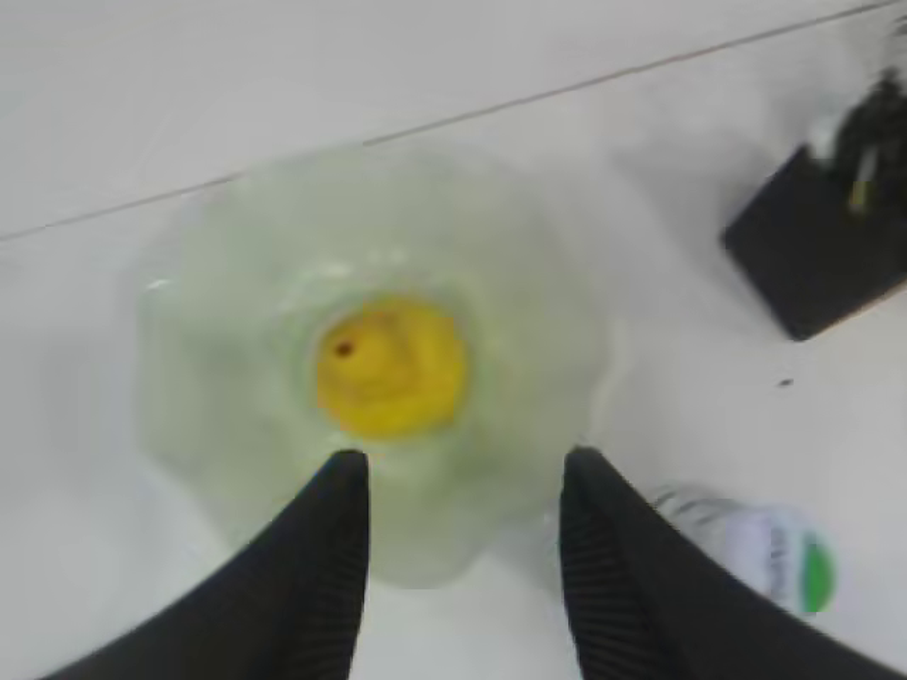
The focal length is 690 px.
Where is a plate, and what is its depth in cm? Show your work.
Position in the image: (214, 284)
Edge pixels: (140, 296), (589, 408)
Apparent size = sqrt((589 - 140)**2 + (408 - 296)**2) = 463 px
Actual size ~ 21.1 cm
Depth = focal length * actual size / apparent size = 690 * 21.1 / 463 = 31.4 cm
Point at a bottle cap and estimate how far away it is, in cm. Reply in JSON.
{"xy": [773, 560], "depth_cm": 18.8}
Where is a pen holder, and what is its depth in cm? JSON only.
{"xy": [822, 255], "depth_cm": 33.4}
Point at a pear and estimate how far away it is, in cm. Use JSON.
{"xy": [390, 369], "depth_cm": 29.1}
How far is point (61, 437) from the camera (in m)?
0.35
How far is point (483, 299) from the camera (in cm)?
37.5
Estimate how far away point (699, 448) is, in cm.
36.2
